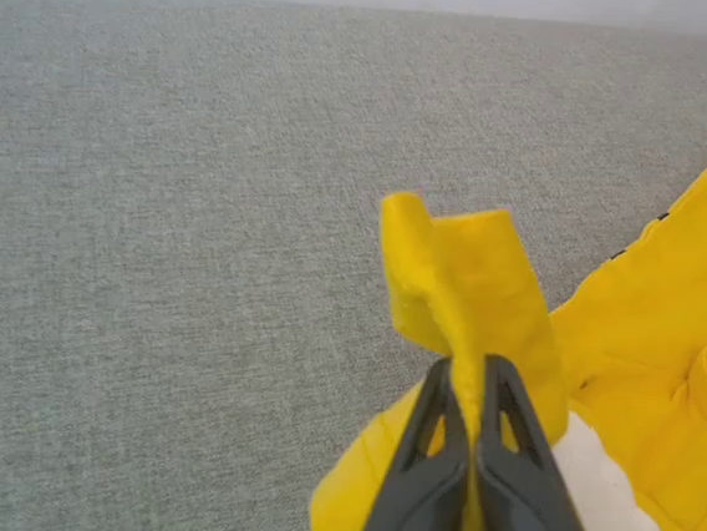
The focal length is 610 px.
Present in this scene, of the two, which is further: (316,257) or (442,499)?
(316,257)

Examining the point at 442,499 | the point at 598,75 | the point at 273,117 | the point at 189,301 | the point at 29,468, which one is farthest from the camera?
the point at 598,75

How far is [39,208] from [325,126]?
10.9 centimetres

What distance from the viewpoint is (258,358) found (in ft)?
0.652

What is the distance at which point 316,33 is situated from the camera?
1.085 ft

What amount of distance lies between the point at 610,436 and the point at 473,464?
0.402 ft

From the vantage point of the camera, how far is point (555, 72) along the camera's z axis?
1.075ft

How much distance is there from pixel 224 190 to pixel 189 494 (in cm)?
11.3

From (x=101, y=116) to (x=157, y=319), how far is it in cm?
10.6

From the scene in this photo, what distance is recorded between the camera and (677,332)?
0.673 ft

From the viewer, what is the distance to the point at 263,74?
300 mm

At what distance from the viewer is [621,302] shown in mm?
214

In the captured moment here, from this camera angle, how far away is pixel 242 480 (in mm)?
176

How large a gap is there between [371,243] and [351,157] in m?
0.049

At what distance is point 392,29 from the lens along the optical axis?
0.341 metres

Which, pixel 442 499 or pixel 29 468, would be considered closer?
pixel 442 499

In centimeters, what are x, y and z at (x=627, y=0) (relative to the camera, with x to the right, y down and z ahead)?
(25.4, -25.1, 54.9)

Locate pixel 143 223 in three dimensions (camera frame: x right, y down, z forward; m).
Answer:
(-0.069, -0.014, 0.231)

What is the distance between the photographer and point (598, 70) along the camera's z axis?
1.101 feet

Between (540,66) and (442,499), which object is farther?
(540,66)

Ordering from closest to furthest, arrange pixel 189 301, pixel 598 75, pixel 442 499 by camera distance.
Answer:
1. pixel 442 499
2. pixel 189 301
3. pixel 598 75

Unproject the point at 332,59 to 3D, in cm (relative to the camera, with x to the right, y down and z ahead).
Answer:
(-0.9, -10.0, 31.5)

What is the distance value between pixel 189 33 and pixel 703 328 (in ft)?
0.877
